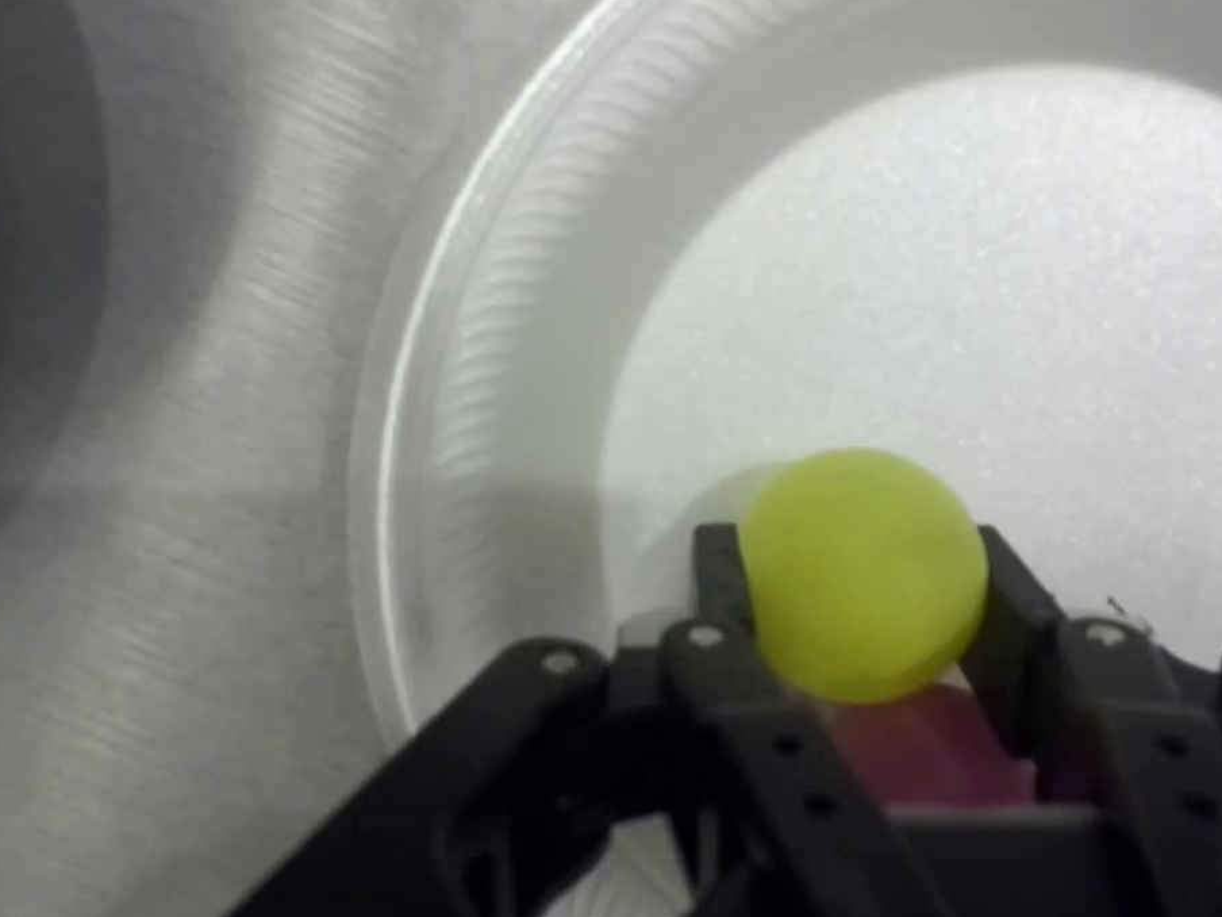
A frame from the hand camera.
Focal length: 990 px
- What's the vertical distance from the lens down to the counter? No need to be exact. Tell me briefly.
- The camera is at 7 in.
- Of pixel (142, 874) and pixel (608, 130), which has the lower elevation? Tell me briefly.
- Pixel (142, 874) is lower.
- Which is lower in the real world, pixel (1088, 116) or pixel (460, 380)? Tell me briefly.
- Pixel (1088, 116) is lower.
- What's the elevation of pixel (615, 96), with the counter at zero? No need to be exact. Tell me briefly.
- Its height is 1 in.
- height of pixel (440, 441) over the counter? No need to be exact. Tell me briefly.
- It's 1 in up.
